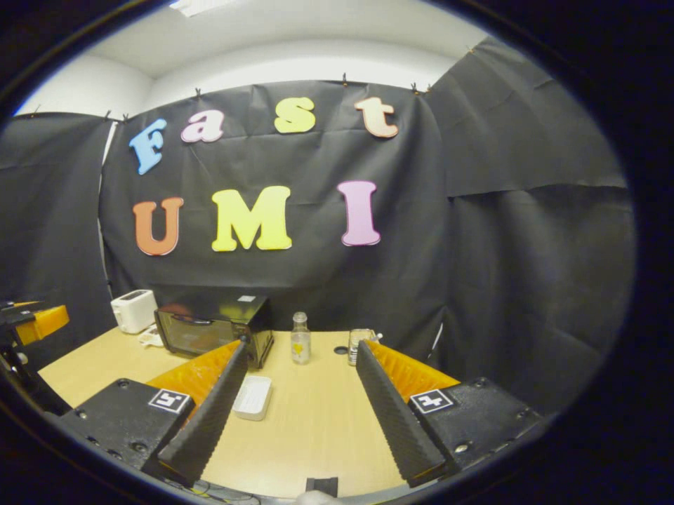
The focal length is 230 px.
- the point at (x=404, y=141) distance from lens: 874mm
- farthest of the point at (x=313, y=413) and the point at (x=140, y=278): the point at (x=140, y=278)
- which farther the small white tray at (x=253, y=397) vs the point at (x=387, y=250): the point at (x=387, y=250)
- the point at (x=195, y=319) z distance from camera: 503mm
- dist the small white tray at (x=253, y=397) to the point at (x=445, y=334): 883mm
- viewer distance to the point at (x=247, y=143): 829mm
